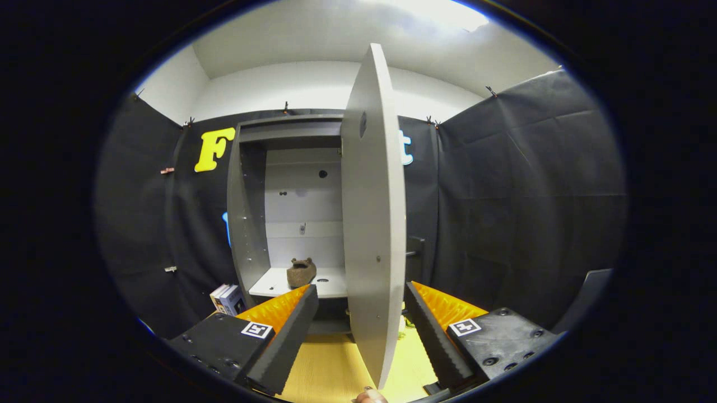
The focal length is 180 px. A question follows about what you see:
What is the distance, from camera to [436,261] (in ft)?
3.73

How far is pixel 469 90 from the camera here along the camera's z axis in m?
1.30

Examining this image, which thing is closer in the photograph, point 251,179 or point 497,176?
point 251,179

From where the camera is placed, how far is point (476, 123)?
83.8 centimetres

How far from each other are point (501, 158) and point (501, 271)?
0.67m

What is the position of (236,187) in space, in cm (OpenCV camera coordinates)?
(-39.2, -7.5, 47.0)

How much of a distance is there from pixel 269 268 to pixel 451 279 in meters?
1.04

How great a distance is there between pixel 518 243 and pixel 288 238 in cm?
107.5

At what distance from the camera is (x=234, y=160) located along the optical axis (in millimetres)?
449

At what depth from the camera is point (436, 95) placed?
3.959ft

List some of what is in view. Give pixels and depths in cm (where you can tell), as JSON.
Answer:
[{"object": "brown shoe", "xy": [301, 272], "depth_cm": 54.0}, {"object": "wooden tabletop", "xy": [330, 369]}, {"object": "white shelf", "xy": [269, 286], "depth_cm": 49.7}, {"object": "grey shoe cabinet", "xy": [246, 212], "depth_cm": 54.2}, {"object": "shoe cabinet door", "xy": [374, 224]}]

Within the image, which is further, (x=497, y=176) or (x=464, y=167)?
(x=464, y=167)

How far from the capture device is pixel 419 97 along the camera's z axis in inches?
45.91

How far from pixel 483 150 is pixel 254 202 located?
1.17 metres

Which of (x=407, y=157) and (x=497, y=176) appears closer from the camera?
(x=497, y=176)

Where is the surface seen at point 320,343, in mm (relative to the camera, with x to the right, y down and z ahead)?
(-171, 621, 529)

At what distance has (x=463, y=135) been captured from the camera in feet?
3.11

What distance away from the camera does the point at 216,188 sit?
778 mm
